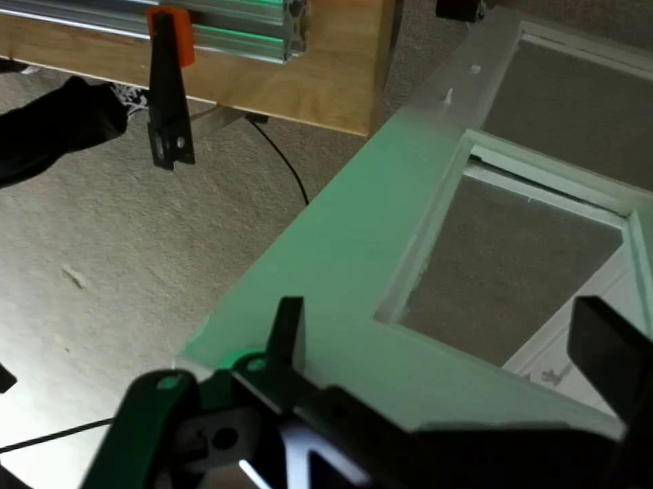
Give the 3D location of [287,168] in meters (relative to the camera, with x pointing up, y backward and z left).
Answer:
(0.207, -1.356, 0.105)

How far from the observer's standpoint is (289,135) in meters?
1.30

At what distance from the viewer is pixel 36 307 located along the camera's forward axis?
227.5cm

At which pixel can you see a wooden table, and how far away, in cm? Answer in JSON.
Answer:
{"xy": [328, 89], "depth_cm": 38.0}

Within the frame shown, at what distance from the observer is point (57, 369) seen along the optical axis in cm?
251.6

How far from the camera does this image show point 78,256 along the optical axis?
195.4 cm

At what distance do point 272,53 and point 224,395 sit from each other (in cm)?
26.9

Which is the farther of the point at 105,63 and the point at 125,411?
the point at 105,63

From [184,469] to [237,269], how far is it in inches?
61.81

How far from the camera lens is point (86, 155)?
1.64 meters

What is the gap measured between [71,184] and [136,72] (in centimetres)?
150.0

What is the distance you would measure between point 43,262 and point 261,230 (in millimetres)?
1100

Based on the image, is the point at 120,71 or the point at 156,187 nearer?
the point at 120,71

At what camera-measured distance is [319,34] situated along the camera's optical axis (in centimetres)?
36.4

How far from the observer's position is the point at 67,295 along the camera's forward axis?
6.991 ft

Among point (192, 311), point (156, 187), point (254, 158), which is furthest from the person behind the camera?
point (192, 311)

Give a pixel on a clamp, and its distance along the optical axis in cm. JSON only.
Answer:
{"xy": [171, 129], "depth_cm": 35.8}

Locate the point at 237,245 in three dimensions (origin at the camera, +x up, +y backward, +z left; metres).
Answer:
(-0.004, -1.593, 0.282)

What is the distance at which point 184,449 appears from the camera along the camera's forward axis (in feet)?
0.35
